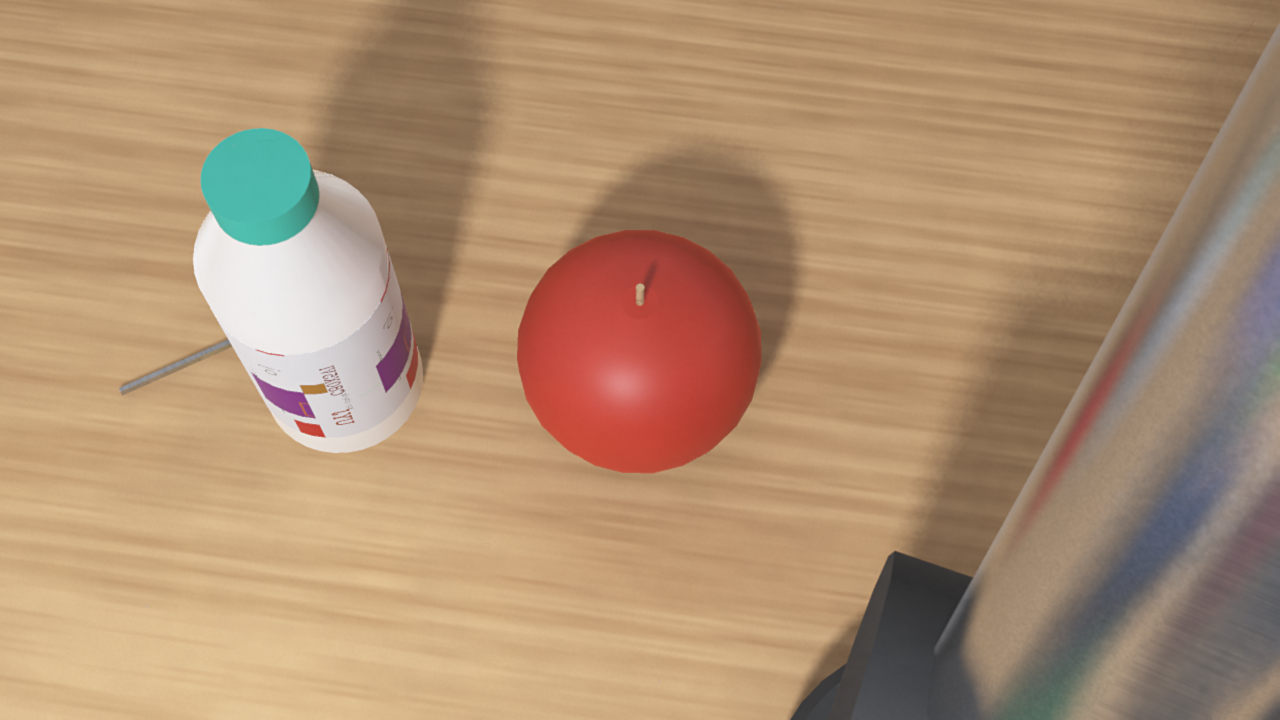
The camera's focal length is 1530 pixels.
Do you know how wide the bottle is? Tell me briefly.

It measures about 54 mm.

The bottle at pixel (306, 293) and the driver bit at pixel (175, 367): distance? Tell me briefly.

Roughly 130 mm in a straight line.

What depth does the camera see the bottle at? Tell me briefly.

Roughly 438 mm.

